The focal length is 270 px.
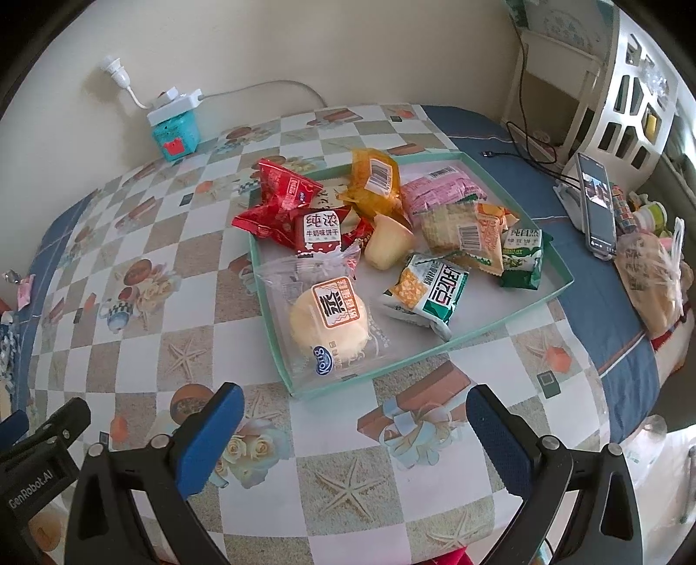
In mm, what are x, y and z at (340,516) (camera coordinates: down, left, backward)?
(143, 8, -139)

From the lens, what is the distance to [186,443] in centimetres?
6.2

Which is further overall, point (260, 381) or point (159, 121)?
point (159, 121)

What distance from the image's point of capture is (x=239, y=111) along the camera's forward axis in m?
0.402

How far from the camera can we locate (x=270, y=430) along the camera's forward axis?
0.579 feet

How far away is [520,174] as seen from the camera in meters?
0.338

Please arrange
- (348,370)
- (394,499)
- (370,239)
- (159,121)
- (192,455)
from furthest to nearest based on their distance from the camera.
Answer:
(159,121), (370,239), (348,370), (394,499), (192,455)

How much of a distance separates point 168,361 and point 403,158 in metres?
0.346

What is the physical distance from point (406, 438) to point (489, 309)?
0.445 ft

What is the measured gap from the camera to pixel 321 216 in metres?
0.226

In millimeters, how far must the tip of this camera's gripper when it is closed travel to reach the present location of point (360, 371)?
64

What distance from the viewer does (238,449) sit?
16.6 cm

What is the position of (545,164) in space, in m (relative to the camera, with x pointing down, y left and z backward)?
(-0.277, -0.375, -0.364)

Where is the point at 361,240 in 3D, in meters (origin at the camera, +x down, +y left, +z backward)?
(-0.059, -0.008, -0.238)

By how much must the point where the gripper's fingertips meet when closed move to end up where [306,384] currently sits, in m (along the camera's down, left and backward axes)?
(0.016, 0.032, -0.041)

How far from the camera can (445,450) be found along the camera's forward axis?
0.161m

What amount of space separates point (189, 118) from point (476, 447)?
0.634 m

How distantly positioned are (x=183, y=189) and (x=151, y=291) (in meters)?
0.190

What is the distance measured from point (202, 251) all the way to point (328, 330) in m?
0.200

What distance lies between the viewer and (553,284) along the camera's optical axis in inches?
8.99

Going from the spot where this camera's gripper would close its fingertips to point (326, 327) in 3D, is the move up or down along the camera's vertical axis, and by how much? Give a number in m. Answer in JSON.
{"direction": "up", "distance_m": 0.023}

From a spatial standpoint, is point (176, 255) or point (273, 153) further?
point (273, 153)

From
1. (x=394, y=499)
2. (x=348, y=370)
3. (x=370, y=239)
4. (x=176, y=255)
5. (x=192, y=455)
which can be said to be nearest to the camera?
(x=192, y=455)

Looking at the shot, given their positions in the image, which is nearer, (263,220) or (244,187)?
(263,220)

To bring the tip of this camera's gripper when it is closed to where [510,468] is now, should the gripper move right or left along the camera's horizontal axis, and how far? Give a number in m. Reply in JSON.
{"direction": "right", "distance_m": 0.049}

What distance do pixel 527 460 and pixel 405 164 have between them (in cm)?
33.4

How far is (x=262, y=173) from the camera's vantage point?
234mm
